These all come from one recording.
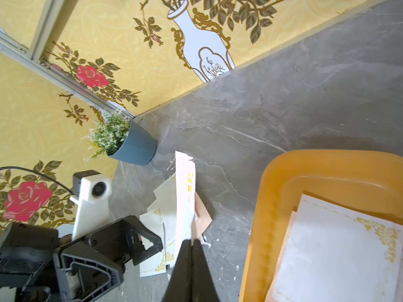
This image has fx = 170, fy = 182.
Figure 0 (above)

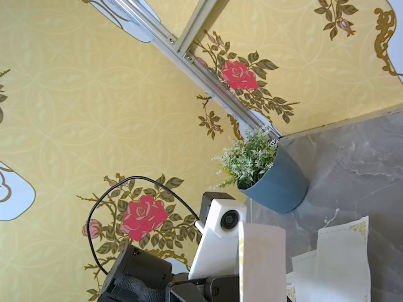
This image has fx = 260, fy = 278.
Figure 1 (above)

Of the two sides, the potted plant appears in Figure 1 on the right.
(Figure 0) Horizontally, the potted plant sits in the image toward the left.
